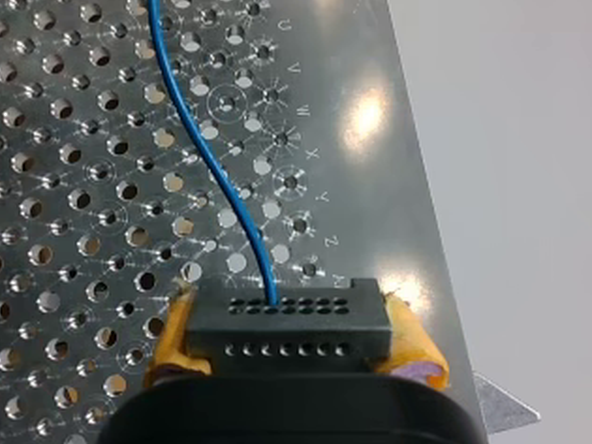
**If I'm looking through this camera, how far away is the spot at pixel x=46, y=128 (centimeters)?**
Approx. 24.2 cm.

**Can you tell how far the black plastic connector near x=288, y=322 is from the camera (centimeters)?**
Approx. 10.8 cm.

**What's the distance from my viewpoint to the spot at pixel x=337, y=204 (centimeters)?**
Approx. 25.3 cm.

**Looking at this photo, what's the depth of the spot at pixel x=378, y=46 (centimeters)?**
Approx. 26.4 cm.

**How far does the spot at pixel x=190, y=96 lie from the point of view of this shot (centimeters)?**
Approx. 25.0 cm.

**Let me know the depth of the spot at pixel x=273, y=108. (in centimeters)**
Approx. 25.5 cm.

**Distance between the black plastic connector near x=288, y=322 and the spot at pixel x=378, y=46 please
(in centimeters)**
Approx. 18.9 cm.

**How far does the spot at pixel x=399, y=251 sit from the spot at pixel x=190, y=96 (centimeters)?**
Approx. 11.5 cm.

